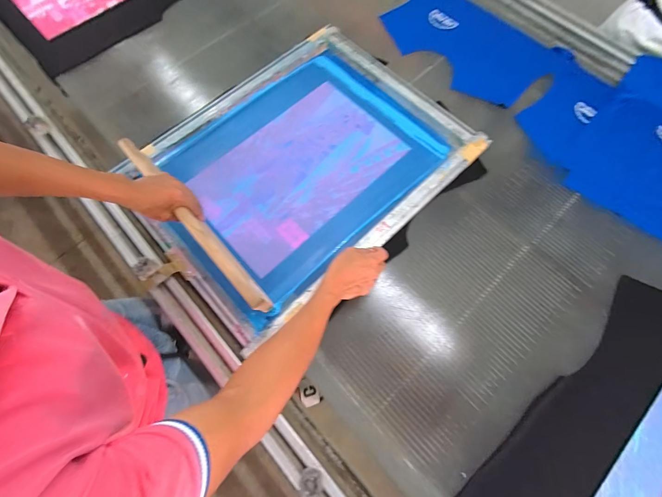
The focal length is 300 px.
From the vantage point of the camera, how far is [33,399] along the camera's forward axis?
182mm

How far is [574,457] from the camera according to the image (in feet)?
1.713

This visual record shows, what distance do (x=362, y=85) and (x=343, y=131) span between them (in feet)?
0.508

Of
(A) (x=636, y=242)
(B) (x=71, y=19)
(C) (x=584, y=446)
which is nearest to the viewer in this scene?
(C) (x=584, y=446)

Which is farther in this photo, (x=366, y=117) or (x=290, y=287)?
(x=366, y=117)

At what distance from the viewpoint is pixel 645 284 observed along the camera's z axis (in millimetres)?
624

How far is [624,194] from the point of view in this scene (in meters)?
0.721

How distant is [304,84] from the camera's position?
807 mm

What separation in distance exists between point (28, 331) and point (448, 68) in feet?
3.239

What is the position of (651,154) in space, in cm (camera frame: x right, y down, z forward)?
(79.1, -23.2, 73.8)

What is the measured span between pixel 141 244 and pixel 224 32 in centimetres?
65.4

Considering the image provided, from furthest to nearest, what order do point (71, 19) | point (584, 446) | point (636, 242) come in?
point (71, 19), point (636, 242), point (584, 446)

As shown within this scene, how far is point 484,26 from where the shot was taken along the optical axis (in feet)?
2.888

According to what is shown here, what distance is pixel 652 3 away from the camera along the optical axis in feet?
2.628

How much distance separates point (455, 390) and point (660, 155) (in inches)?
30.46

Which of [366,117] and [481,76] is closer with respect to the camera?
[366,117]

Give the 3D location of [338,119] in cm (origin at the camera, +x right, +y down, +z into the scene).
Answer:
(2.0, -33.2, 77.0)

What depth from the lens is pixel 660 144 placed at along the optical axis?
0.741m

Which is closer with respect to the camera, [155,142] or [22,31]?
[155,142]

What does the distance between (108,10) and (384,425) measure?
49.48 inches

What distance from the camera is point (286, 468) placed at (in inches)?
19.86

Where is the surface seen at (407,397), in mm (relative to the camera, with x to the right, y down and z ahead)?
(147, 285, 572)

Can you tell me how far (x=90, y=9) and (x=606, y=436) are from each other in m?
1.565
